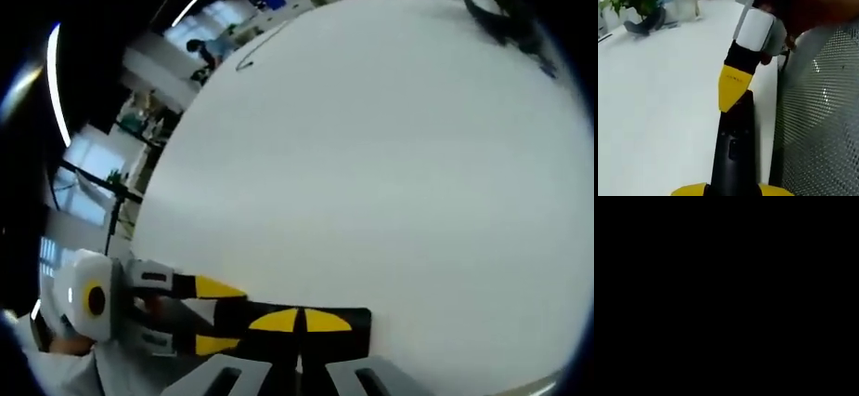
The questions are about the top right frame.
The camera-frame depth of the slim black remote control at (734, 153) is 0.12 m.
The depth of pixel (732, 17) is 0.56 m.
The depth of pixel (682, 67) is 0.28 m.
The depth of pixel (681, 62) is 0.29 m.
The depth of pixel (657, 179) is 0.12 m.
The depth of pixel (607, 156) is 0.14 m.
